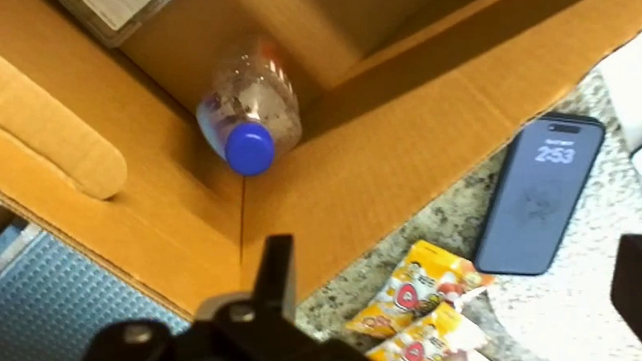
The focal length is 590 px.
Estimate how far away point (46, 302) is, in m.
1.670
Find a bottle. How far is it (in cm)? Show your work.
Pixel: (253, 100)
Opposite edges: (202, 130), (293, 90)
Size in the image = √((293 − 202)² + (130 − 90)²) = 99 px
Physical size ≈ 7.0 cm
Depth = focal length × physical size ÷ size in the image = 590 × 7.0 ÷ 99 = 41.7 cm
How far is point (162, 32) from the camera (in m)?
0.489
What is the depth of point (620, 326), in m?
0.581
